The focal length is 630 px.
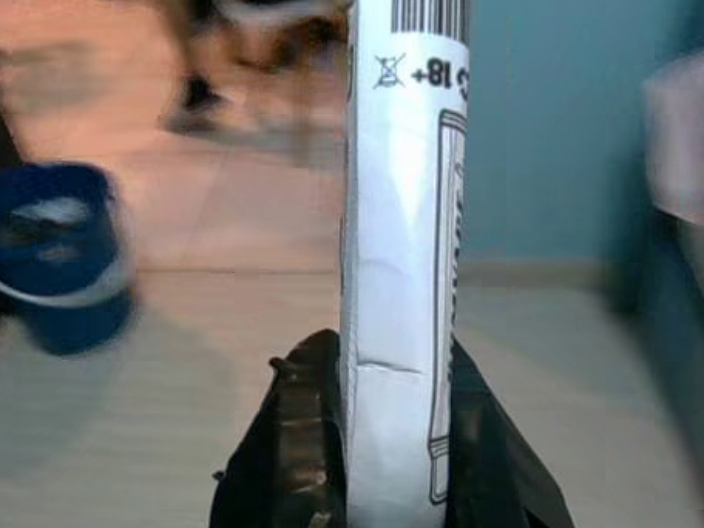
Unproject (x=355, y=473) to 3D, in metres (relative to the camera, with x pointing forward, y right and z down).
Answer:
(0.067, 0.000, 0.023)

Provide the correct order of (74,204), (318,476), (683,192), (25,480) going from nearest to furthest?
1. (318,476)
2. (683,192)
3. (25,480)
4. (74,204)

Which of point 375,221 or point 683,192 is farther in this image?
point 683,192

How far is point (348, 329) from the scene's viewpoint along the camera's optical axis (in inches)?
2.70

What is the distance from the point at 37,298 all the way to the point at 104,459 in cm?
29.1

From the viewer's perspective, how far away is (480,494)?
0.204ft

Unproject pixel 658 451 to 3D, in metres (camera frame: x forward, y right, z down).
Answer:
(0.951, 0.453, 0.279)

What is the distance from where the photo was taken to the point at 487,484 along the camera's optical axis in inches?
2.48

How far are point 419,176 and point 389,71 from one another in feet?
0.039

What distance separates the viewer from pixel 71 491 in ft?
3.096

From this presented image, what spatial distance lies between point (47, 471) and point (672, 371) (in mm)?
997

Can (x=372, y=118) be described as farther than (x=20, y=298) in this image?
No

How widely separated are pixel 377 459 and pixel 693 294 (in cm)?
95.1

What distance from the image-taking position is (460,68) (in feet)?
0.232

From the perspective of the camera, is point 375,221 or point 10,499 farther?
point 10,499

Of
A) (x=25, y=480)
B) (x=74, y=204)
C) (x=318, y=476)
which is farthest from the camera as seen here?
(x=74, y=204)

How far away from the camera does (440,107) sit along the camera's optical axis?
7.0cm

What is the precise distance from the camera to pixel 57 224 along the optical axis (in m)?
1.124

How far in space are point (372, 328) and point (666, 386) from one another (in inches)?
42.83

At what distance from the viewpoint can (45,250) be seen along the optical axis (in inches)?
38.14

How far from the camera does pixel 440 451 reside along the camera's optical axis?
6.8cm

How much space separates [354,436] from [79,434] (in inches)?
43.27

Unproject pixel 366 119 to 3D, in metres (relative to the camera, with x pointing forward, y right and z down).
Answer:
(0.068, 0.002, -0.016)
